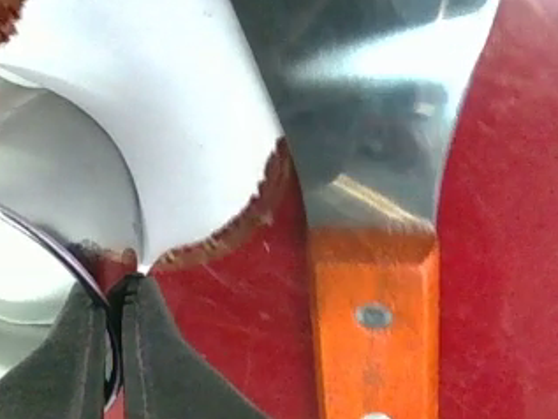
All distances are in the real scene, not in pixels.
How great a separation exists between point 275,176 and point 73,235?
0.040m

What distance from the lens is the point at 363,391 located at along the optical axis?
0.511 ft

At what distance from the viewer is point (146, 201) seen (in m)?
0.148

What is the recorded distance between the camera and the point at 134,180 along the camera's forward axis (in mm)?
144

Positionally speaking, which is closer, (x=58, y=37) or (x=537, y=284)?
(x=58, y=37)

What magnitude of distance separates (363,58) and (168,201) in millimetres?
48

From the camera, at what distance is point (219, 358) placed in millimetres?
178

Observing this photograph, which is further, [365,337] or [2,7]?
[365,337]

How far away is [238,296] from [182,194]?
2.9cm

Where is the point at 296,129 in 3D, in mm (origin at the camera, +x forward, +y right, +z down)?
(132, 2, -14)

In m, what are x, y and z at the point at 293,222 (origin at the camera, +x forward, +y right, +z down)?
(0.150, 0.002, 0.002)

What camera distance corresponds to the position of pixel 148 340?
106 millimetres

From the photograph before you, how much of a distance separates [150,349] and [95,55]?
0.054 m

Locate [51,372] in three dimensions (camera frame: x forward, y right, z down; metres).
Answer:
(0.092, -0.028, 0.020)

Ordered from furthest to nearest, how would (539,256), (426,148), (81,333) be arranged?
(539,256)
(426,148)
(81,333)

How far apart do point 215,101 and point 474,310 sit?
6.9 centimetres

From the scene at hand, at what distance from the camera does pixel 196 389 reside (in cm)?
9.0

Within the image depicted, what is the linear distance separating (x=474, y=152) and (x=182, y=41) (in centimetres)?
5.3

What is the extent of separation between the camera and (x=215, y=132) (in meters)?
0.137

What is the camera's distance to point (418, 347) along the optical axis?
0.147 meters

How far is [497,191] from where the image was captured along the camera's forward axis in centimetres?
14.2

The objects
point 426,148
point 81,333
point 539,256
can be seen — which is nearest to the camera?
point 81,333

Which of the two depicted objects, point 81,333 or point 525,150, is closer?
point 81,333
